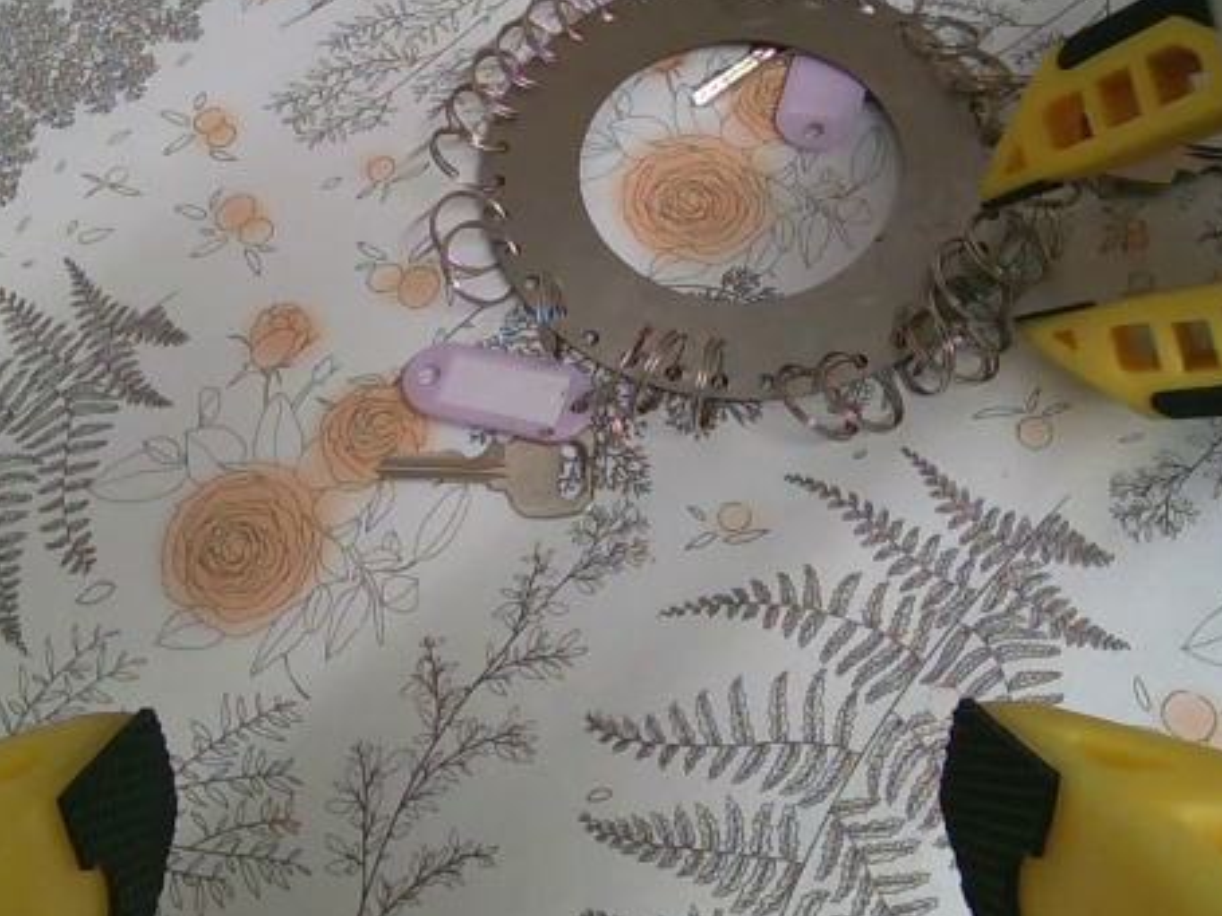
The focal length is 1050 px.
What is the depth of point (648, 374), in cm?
26.0
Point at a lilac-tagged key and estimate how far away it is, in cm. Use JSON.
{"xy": [468, 385], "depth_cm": 25.9}
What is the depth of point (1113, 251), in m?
0.262
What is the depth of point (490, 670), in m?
0.231
